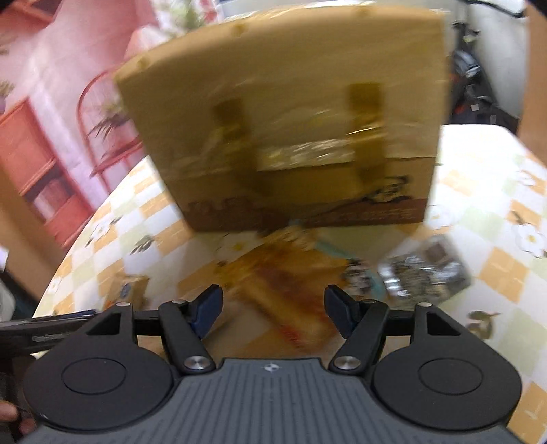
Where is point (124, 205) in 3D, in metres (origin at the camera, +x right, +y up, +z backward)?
(-0.284, 0.039, -0.438)

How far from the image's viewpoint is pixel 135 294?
0.262 m

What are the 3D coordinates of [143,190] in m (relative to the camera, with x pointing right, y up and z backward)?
(-0.253, 0.071, -0.459)

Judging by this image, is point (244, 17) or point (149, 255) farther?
point (149, 255)

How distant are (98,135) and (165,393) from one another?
1.114 meters

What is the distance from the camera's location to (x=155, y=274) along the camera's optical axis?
0.293m

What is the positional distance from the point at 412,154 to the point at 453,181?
0.156 m

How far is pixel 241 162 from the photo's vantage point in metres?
0.234

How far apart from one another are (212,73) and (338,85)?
9.9 cm

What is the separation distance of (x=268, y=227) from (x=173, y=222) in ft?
0.505

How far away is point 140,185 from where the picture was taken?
0.477 metres

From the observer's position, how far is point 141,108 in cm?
20.1

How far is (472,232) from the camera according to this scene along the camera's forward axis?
0.225 metres

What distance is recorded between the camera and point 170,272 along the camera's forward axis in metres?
0.291

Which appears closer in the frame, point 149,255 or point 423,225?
point 423,225

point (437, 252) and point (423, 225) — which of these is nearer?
point (437, 252)

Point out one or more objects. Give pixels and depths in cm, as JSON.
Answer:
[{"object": "blurred orange flat packet", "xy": [283, 279], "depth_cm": 20.1}, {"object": "silver-and-black wrapped snack", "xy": [423, 269], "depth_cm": 21.2}]

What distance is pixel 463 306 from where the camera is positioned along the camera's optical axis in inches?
6.96
